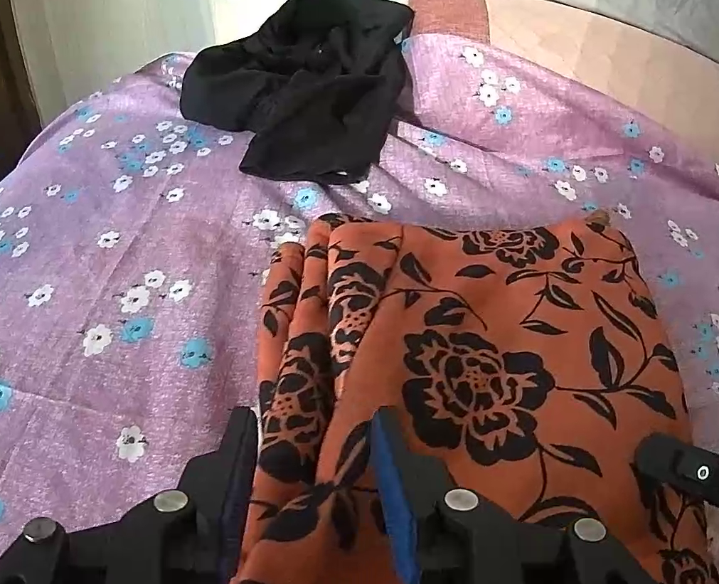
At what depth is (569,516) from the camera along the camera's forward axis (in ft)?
0.440

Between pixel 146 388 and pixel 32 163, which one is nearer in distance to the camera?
pixel 146 388

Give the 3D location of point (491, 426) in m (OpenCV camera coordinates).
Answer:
(0.055, 0.054, 0.167)

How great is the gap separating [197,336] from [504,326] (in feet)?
0.560

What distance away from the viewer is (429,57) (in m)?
0.467

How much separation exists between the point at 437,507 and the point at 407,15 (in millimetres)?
569

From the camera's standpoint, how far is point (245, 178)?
385 millimetres

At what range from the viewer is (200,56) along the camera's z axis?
0.378 m

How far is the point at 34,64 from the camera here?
67.0 centimetres

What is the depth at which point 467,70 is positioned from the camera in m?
0.456

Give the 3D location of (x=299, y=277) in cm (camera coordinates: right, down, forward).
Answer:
(-3.3, -0.8, 23.9)

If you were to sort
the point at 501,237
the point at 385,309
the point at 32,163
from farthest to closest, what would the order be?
1. the point at 32,163
2. the point at 501,237
3. the point at 385,309

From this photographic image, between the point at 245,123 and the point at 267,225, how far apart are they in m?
0.162

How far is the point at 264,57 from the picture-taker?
0.434 meters

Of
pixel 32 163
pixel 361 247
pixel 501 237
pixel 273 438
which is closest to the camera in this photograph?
pixel 273 438

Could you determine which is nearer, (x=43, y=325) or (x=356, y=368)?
(x=356, y=368)

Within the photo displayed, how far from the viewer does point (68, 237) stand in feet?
1.047

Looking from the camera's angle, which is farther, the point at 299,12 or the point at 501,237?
the point at 299,12

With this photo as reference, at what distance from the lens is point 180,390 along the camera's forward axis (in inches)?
8.43

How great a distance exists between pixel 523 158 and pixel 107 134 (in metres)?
0.490

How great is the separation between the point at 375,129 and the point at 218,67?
0.569 ft

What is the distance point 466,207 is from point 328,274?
0.191m

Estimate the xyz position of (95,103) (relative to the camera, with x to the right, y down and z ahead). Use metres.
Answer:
(-0.375, -0.281, 0.510)
